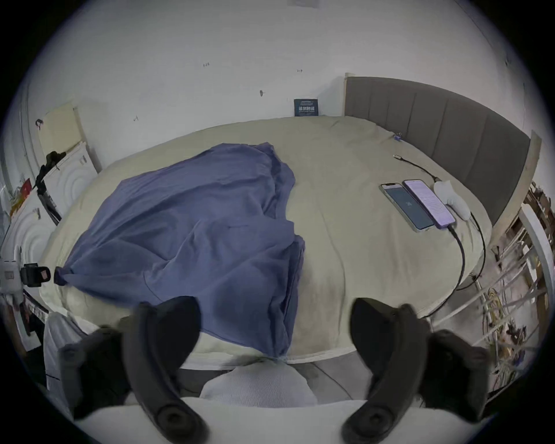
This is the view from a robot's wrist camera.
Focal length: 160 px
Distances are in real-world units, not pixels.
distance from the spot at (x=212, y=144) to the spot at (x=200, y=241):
52.3 cm
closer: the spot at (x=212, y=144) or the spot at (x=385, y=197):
the spot at (x=385, y=197)
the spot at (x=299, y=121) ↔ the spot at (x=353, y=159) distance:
54.0 cm
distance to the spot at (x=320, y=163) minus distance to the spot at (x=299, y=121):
-38.5 cm
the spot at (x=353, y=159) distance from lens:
41.2 cm
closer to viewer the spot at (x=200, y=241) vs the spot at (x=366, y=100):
the spot at (x=200, y=241)
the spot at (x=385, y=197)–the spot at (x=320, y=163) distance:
18.5 cm
